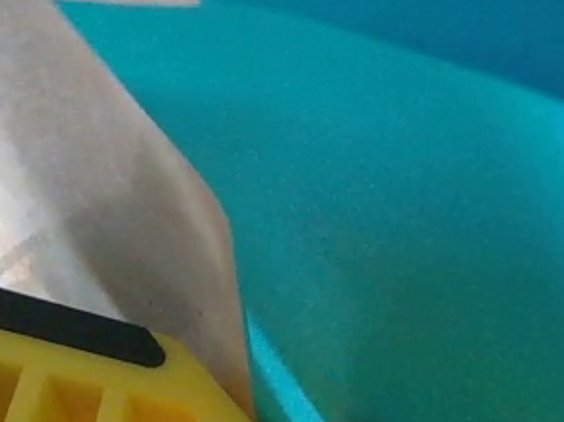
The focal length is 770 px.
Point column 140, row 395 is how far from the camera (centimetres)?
10.5 centimetres
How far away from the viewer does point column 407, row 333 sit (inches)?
3.0 inches
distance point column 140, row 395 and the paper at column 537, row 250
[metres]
0.064 metres
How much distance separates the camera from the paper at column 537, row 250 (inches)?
2.3 inches
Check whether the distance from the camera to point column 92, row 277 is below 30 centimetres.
yes
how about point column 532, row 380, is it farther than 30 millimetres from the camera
yes
